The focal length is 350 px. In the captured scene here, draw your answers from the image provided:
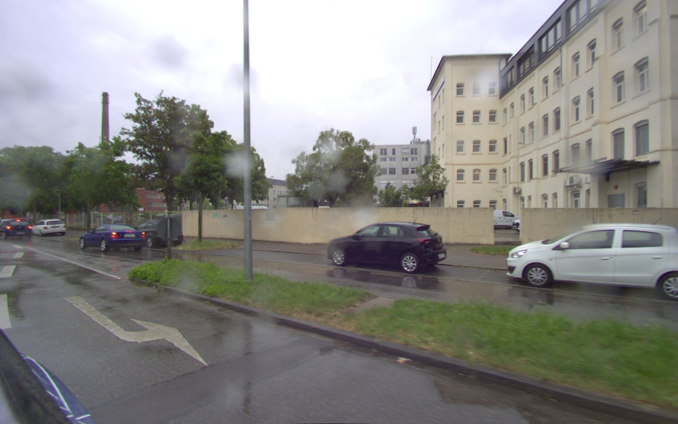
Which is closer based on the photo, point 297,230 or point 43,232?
point 297,230

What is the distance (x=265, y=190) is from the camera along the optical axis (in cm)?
5595

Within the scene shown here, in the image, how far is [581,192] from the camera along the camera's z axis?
28.6 meters

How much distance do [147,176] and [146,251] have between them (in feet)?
60.3

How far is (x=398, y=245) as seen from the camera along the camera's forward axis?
1024 cm

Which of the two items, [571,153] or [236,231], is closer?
[236,231]

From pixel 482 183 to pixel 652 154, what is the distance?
80.1 feet

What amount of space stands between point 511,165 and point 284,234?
3163 cm

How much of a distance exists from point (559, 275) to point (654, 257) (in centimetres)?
171

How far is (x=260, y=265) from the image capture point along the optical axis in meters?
20.8

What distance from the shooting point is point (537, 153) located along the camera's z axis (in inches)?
1371

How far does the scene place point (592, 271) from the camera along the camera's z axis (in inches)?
303

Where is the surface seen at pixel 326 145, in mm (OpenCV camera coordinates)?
(-410, -3793, 21128)

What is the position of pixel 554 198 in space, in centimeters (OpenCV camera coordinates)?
(2029, -106, 3233)

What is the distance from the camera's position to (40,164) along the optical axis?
3349cm

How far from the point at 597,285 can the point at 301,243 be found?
13170 millimetres

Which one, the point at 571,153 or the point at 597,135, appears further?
the point at 571,153

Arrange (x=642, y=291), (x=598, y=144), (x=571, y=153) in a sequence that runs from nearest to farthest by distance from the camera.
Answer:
(x=642, y=291) → (x=598, y=144) → (x=571, y=153)

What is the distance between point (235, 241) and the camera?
71.2 feet

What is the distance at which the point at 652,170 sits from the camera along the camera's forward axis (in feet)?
67.3

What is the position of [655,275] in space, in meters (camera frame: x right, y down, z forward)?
(6.50, 1.28, 7.12)

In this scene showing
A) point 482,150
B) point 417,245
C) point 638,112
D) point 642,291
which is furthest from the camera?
point 482,150

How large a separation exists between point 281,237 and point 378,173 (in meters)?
7.16
